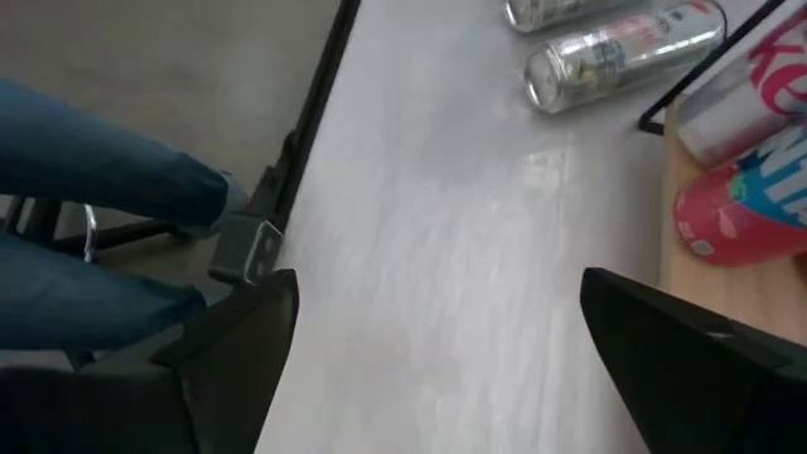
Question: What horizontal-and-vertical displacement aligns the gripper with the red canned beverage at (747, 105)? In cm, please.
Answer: Right by 19.7 cm, up by 4.0 cm.

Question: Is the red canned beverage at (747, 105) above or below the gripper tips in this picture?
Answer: Above.

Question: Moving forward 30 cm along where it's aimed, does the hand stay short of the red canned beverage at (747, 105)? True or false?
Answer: False.

